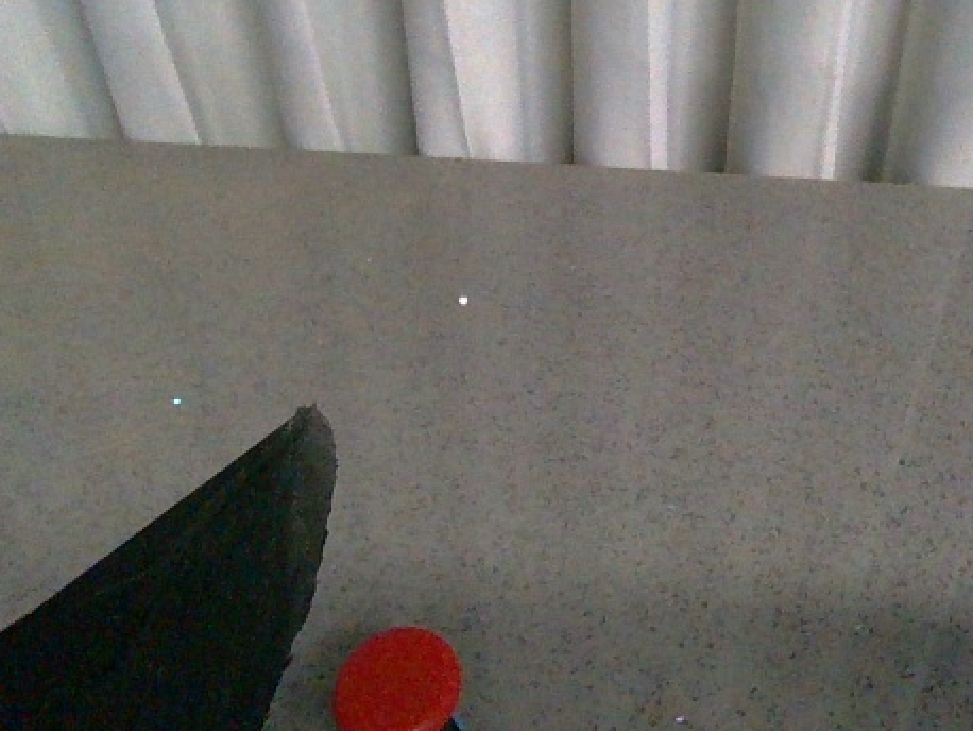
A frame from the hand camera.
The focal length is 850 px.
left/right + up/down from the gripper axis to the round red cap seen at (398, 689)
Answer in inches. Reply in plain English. In gripper coordinates, pointing the fingers straight at the round red cap seen at (398, 689) calls for a shift of 2.6in to the left and 6.5in down.
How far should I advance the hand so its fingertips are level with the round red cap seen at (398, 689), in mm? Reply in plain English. In the gripper's forward direction, the gap from the tips to the round red cap seen at (398, 689) measures 76mm.
